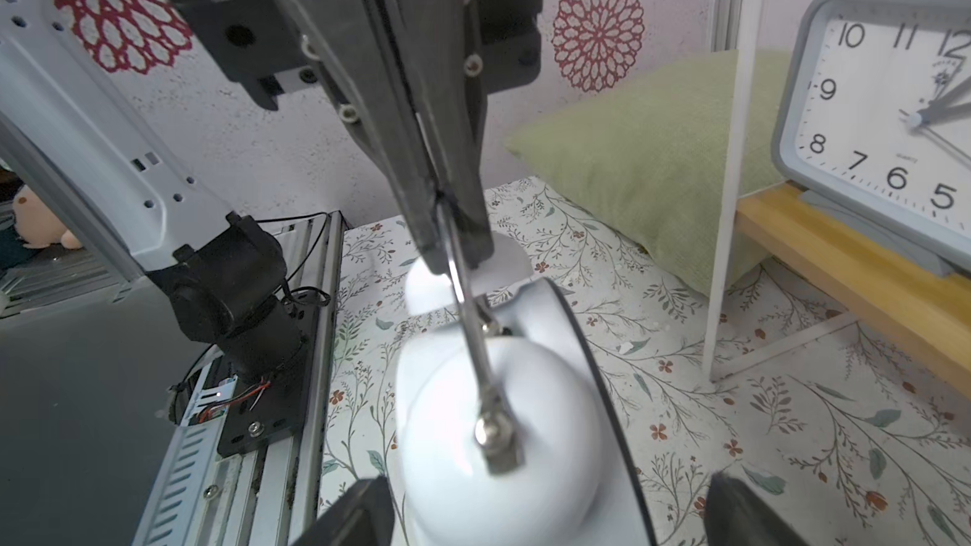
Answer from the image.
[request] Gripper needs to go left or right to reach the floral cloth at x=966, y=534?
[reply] right
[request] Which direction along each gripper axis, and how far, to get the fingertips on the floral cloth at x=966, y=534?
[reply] 25.5 cm right, 16.1 cm down, 9.8 cm forward
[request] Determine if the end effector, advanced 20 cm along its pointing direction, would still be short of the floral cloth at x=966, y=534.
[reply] nope
